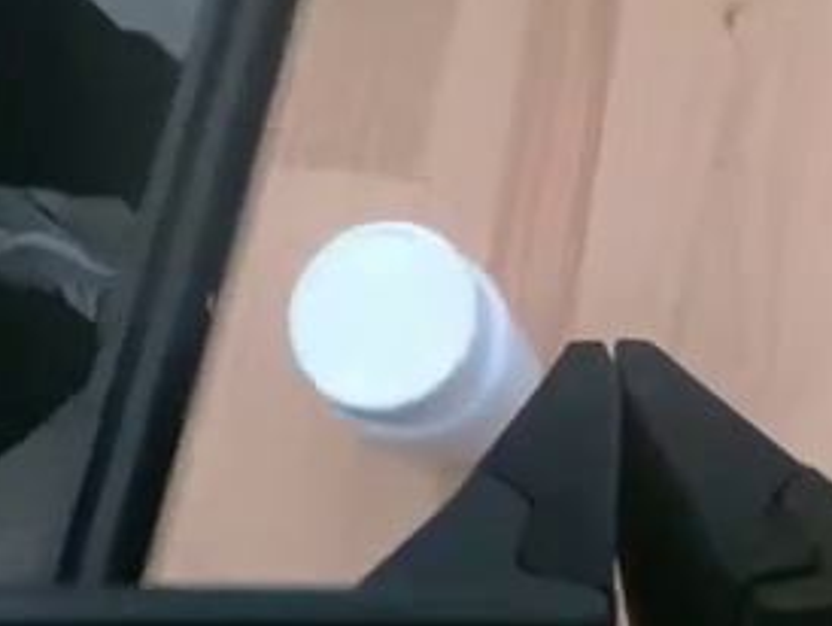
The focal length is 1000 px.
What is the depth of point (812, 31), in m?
0.262
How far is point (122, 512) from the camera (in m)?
0.247
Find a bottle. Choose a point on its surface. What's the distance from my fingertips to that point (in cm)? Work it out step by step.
Where the fingertips would meet: at (605, 413), depth ≈ 10.9 cm
Bottle: at (411, 344), depth ≈ 17.5 cm
Ahead = object depth - fingertip depth = 17.5 - 10.9 = 6.6 cm
Right of the fingertips ≈ -2.8 cm
Down from the fingertips ≈ -0.1 cm
Straight-line distance = √(ahead² + right² + down²) = √(6.6² + (-2.8)² + (-0.1)²) = 7.2 cm
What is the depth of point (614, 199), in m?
0.256
